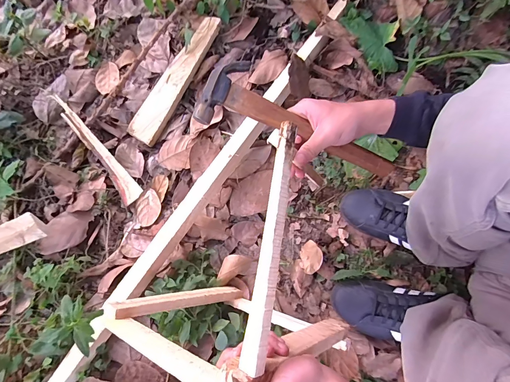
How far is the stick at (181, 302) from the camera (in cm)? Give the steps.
Opposite edges: (105, 312), (240, 290)
Real span across the line of sight ≈ 23.3 cm
Span in the image = √((240 - 105)² + (312 - 290)²) = 137 px
Focal length ≈ 310 px
Distance = focal length · real span / span in the image = 310 · 23.3 / 137 = 52.7 cm
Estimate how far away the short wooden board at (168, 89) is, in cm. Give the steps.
Opposite edges: (213, 17), (139, 140)
Real span across the line of sight ≈ 34.8 cm
Span in the image = √((213 - 139)² + (140 - 17)²) = 144 px
Distance = focal length · real span / span in the image = 310 · 34.8 / 144 = 74.9 cm
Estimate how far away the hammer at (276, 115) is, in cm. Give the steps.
Opposite edges: (195, 107), (393, 166)
Real span across the line of sight ≈ 27.3 cm
Span in the image = √((393 - 195)² + (166 - 107)²) = 207 px
Distance = focal length · real span / span in the image = 310 · 27.3 / 207 = 40.9 cm
